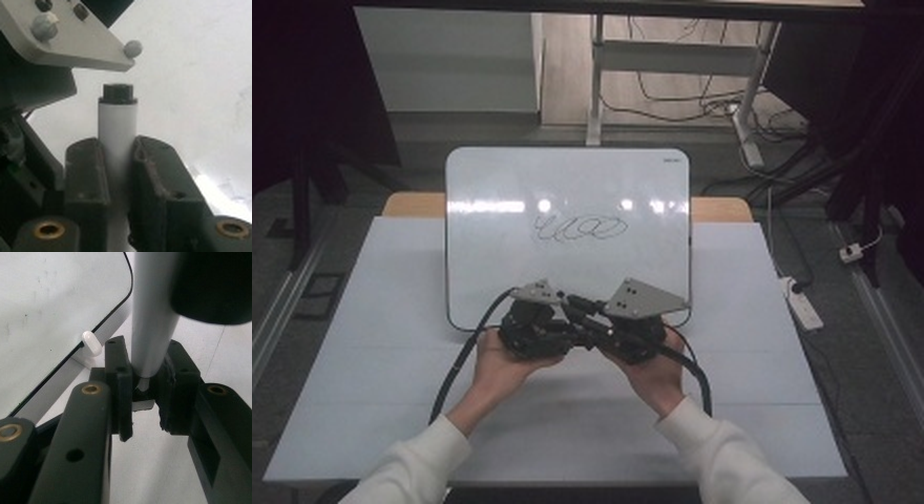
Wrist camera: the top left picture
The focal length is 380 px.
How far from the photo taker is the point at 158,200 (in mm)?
96

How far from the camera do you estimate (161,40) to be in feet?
1.011

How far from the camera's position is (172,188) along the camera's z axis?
10.0 cm

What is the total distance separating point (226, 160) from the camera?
0.784ft

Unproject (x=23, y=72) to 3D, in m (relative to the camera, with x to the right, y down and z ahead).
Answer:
(-0.022, -0.011, 0.080)

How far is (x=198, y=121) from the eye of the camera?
260mm

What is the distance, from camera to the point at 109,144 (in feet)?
0.409

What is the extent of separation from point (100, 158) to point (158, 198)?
1.12 inches

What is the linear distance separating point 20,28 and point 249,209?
19.0cm

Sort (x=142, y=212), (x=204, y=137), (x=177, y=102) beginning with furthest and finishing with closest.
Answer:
(x=177, y=102) → (x=204, y=137) → (x=142, y=212)

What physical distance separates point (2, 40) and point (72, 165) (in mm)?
48

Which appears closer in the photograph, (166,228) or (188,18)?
(166,228)

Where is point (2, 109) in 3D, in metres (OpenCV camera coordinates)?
(-0.025, -0.003, 0.074)

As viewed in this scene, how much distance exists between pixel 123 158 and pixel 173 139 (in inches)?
5.46

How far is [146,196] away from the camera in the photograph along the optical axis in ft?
0.351

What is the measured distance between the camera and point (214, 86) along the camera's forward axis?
0.269 meters

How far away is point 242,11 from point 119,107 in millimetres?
204

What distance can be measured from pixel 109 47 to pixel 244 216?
0.517 feet

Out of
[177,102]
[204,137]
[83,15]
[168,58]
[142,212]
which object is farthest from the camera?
[168,58]

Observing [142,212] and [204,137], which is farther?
[204,137]

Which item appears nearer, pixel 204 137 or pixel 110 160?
pixel 110 160

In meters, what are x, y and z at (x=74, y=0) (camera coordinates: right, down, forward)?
(-0.013, -0.030, 0.093)

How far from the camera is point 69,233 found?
3.30 inches
